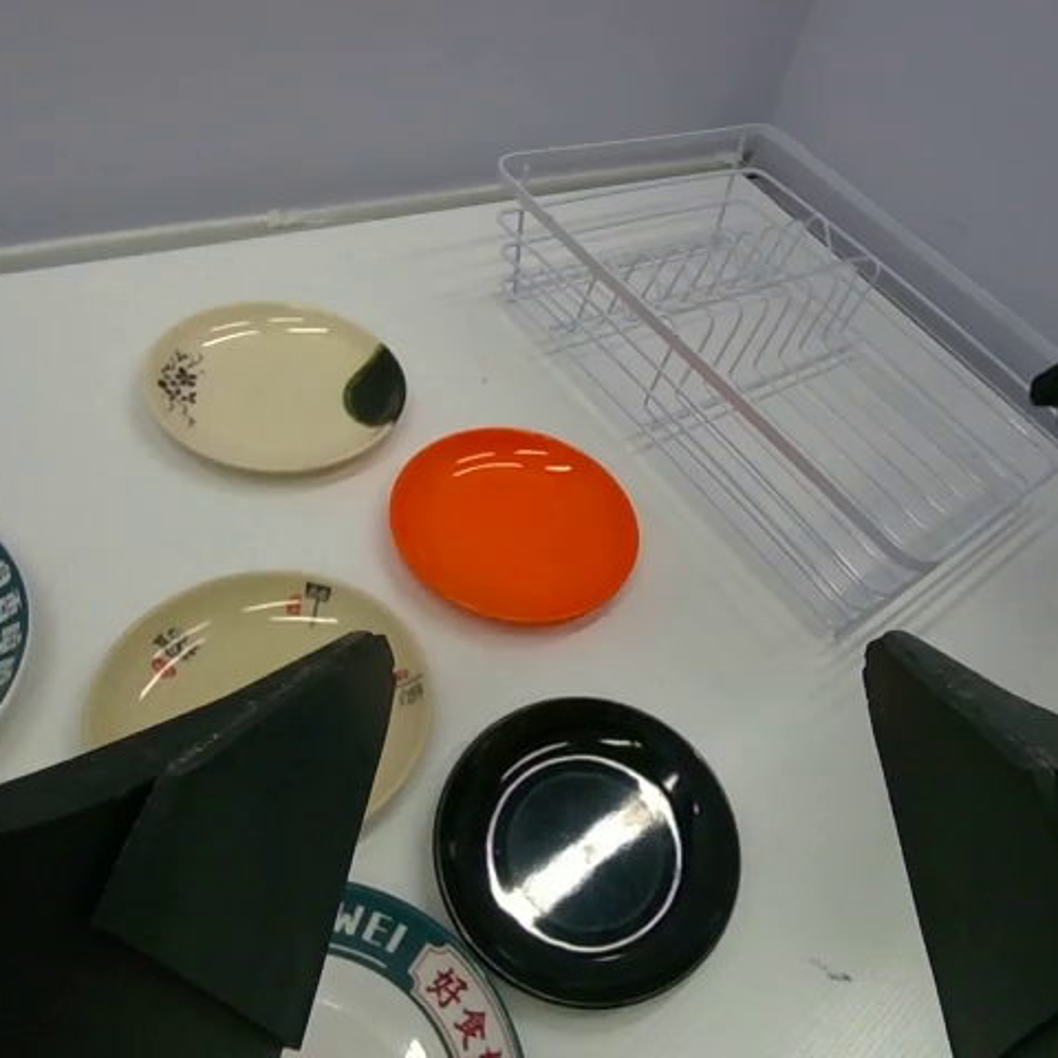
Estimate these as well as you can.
Any idea how wide the orange-red plate near [510, 519] is?
A. 5.2 centimetres
B. 7.4 centimetres
C. 14.9 centimetres
D. 10.5 centimetres
C.
Please work out how wide the glossy black plate near [589, 860] is.
A. 14.6 centimetres
B. 8.2 centimetres
A.
Between the orange-red plate near [510, 519] and the glossy black plate near [589, 860], which is further from where the shot was taken?
A. the orange-red plate
B. the glossy black plate
A.
In the actual world, the glossy black plate near [589, 860] is how far from the orange-red plate near [510, 519]?
A. 10.2 centimetres
B. 4.9 centimetres
C. 21.1 centimetres
D. 43.7 centimetres
C.
Tell which is farther away: the dish rack or the gold patterned plate near [270, 386].
A. the gold patterned plate
B. the dish rack
B.
